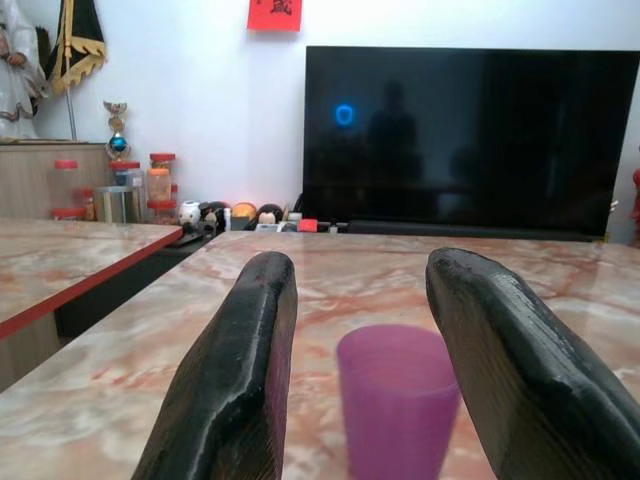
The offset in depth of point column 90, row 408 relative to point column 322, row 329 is -131 mm.
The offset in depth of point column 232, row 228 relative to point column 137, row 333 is 1059 mm.
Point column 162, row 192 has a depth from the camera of 1462 mm.
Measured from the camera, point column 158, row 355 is 376 mm away.
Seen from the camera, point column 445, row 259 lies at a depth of 94 mm.
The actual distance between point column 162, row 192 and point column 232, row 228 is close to 284 mm.
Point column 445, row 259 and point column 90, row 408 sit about 315 mm from each other.
